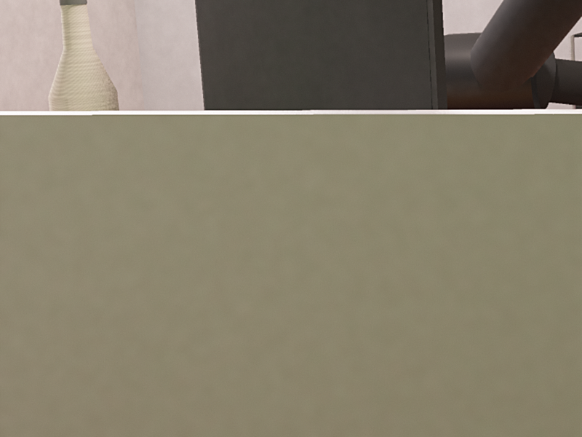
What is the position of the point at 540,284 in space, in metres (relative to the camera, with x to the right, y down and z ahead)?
(0.162, 0.043, 0.823)

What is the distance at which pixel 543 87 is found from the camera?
63.30 inches

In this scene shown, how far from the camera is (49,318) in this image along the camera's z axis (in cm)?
106.7

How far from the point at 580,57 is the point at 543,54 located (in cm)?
276.2

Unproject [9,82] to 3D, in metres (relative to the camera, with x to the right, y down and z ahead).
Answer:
(-0.957, -0.461, 4.293)

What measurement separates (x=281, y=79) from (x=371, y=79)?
0.22 meters

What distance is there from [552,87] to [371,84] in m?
0.62

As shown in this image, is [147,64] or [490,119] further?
[147,64]

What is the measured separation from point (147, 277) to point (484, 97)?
2.387ft

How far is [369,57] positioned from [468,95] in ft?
1.91

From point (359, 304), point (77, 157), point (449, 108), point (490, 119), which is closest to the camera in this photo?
point (490, 119)

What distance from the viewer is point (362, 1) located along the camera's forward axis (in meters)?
1.05

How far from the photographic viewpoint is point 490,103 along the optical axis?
1.61m

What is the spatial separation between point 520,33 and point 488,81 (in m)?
0.14

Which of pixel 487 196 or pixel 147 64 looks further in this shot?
pixel 147 64

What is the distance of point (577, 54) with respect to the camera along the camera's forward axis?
13.618 ft

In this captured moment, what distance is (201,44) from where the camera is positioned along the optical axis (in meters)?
1.49

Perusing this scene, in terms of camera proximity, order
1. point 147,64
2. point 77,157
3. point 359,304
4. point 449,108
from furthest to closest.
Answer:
point 147,64 > point 449,108 > point 77,157 > point 359,304

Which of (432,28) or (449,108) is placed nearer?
(432,28)

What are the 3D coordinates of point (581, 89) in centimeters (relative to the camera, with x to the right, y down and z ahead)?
(37.3, -16.6, 162.4)

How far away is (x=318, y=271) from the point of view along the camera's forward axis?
0.91 meters

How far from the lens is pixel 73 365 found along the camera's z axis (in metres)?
1.06

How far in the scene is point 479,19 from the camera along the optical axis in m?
4.28
